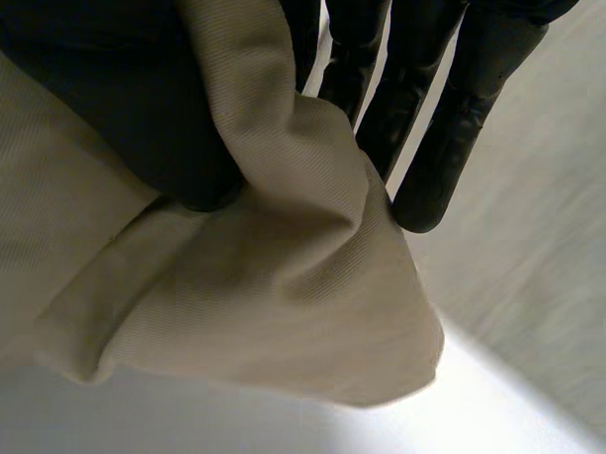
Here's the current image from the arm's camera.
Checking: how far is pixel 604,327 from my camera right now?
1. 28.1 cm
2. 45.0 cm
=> 2.
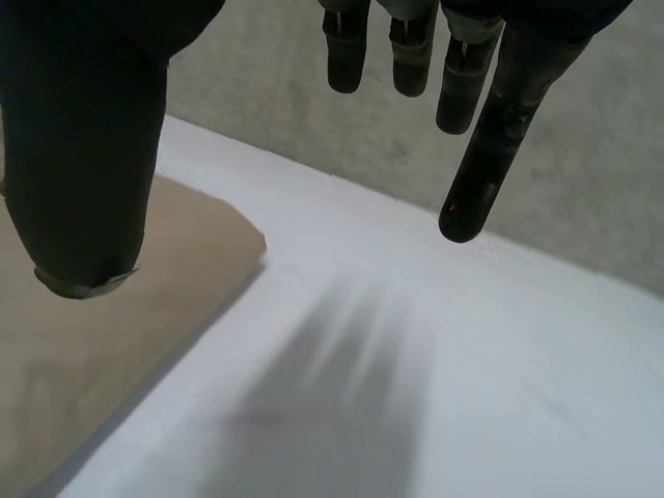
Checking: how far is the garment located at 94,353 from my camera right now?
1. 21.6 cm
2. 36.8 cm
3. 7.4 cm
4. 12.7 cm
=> 1.
